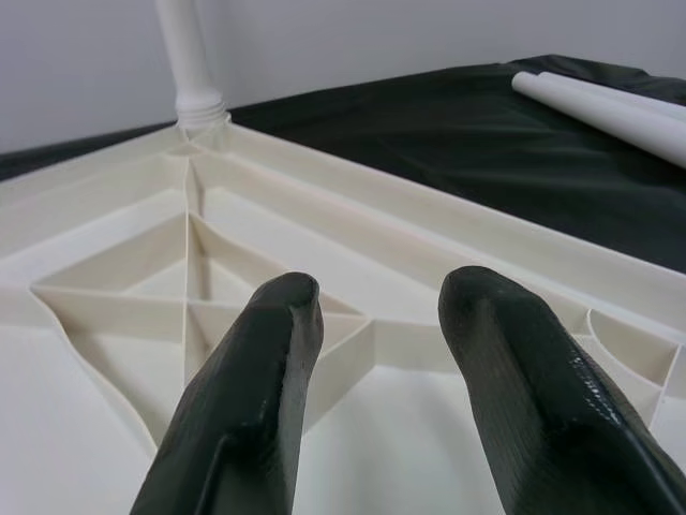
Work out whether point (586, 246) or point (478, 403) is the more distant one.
Point (586, 246)
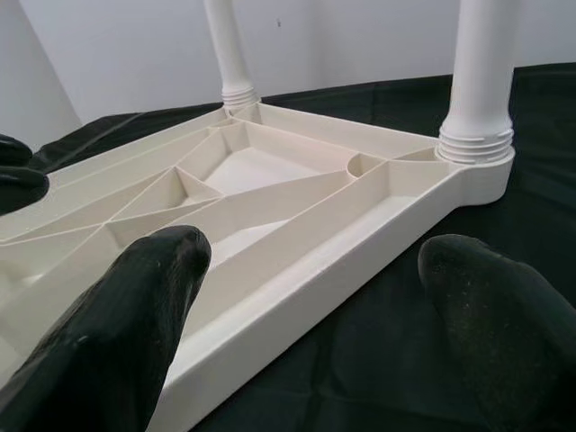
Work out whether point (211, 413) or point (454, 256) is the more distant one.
Point (211, 413)
